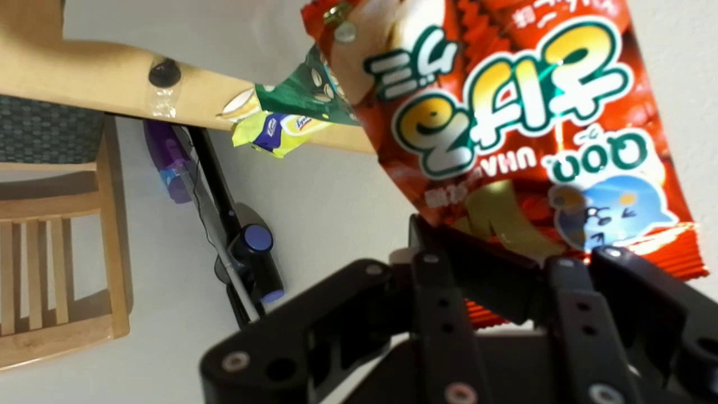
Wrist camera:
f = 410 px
Prompt: Tell me the distance from the viewpoint to the surface at (244, 49). A rough figure will do.
Response: 25 centimetres

Prompt: Which sits further from the lens, the surface at (180, 282) or the surface at (522, 40)?
Response: the surface at (180, 282)

Prompt: Which one is more in the foreground, the surface at (102, 289) or the surface at (256, 161)?
Response: the surface at (102, 289)

Prompt: What is the depth value of the surface at (37, 366)? A rough figure will do.
Response: 92 centimetres

Prompt: For this image, determine the depth of the surface at (123, 386). A rough figure will do.
Response: 101 centimetres

